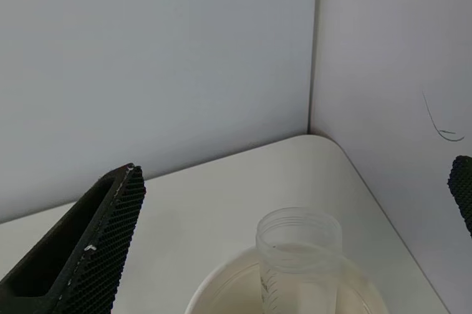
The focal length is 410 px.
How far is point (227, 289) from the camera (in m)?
0.16
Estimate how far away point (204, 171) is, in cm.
31.0
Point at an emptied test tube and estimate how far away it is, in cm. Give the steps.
Pixel: (300, 235)
Edge pixels: (262, 304), (335, 304)
Span in pixels = 335 - 262 = 73 px
True span ≈ 2.9 cm
Distance from the camera = focal length * true span / span in pixels = 410 * 2.9 / 73 = 16.3 cm
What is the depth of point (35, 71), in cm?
23.0
